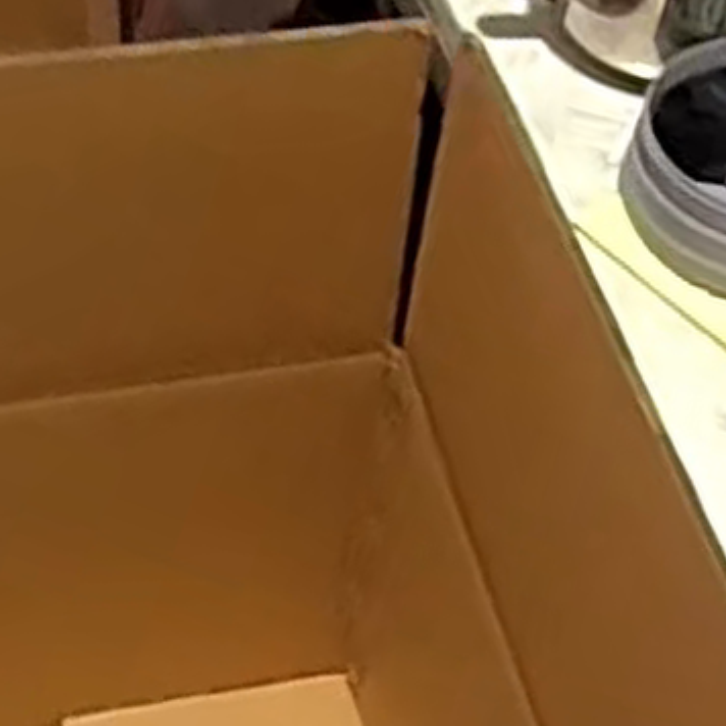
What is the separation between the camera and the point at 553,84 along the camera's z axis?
84.9 cm

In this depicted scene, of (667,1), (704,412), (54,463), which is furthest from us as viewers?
(54,463)

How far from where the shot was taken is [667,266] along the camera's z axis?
765mm

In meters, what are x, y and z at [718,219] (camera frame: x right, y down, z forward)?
(0.179, -0.072, 0.764)

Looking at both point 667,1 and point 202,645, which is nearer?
point 667,1

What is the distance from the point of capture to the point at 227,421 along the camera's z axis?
1189 mm

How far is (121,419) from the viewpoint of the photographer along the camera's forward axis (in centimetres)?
119.2

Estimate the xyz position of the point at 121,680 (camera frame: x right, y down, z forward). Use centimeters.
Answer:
(-20.3, 26.6, 125.3)

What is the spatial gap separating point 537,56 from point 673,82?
9.6 centimetres

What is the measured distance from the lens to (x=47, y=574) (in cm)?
124.0

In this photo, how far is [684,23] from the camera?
2.679 feet

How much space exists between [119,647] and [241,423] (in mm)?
230

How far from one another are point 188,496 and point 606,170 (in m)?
0.533

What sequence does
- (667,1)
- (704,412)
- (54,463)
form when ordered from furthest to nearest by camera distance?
(54,463), (667,1), (704,412)

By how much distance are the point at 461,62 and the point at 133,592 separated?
0.627 meters

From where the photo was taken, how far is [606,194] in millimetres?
799

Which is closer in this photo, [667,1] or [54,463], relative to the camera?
[667,1]

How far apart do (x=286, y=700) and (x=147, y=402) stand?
10.36 inches

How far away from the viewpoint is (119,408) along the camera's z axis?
3.893 feet

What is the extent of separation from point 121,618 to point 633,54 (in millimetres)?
667

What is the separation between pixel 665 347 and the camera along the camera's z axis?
73.4cm

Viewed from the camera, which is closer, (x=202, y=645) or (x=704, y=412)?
(x=704, y=412)

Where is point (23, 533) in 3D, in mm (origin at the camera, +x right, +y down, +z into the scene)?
(-279, 140, 1236)
